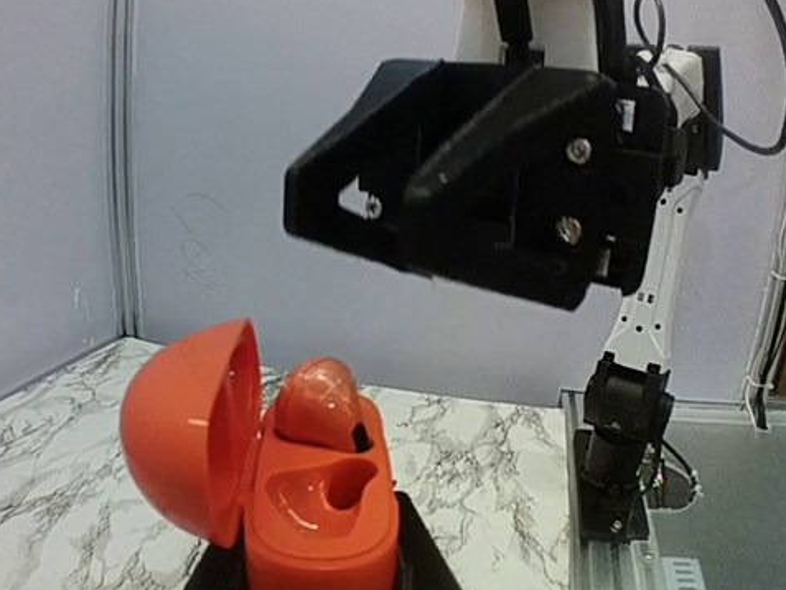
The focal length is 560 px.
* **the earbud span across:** 1.4 centimetres.
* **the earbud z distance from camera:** 8.4 centimetres.
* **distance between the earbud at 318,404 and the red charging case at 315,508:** 1.7 centimetres.
